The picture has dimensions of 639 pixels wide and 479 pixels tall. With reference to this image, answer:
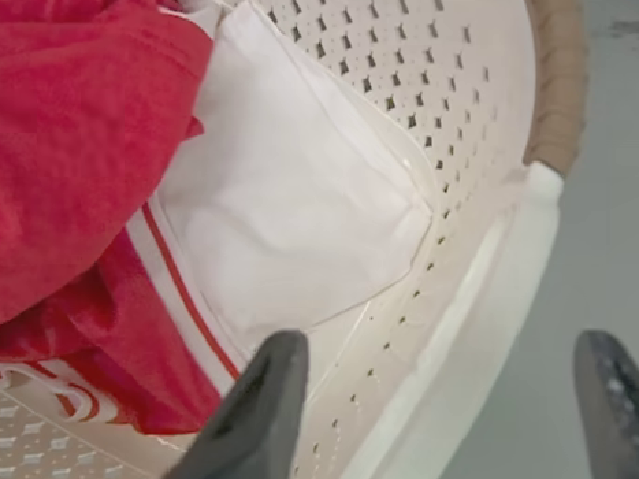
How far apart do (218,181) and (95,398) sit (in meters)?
0.100

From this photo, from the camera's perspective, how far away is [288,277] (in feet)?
0.949

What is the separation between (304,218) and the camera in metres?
0.293

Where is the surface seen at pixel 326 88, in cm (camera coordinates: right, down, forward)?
(0.3, -6.2, 29.3)

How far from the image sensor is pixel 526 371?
28.8 centimetres

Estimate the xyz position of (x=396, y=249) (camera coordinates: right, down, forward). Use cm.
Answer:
(3.1, 0.4, 28.0)

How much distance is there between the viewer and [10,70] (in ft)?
0.836

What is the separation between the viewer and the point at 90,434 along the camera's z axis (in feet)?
0.884

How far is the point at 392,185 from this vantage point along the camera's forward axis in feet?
0.935

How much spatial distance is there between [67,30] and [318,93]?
94 millimetres

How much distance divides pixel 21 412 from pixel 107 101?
120mm

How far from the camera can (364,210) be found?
28.8cm

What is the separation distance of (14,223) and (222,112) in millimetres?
93

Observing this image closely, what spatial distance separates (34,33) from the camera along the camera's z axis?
0.864 feet

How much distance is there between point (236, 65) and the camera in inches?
11.71

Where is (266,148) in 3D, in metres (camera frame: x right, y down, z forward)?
(-0.022, -0.037, 0.297)

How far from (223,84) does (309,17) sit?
50mm

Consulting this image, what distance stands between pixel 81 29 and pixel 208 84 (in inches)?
2.02
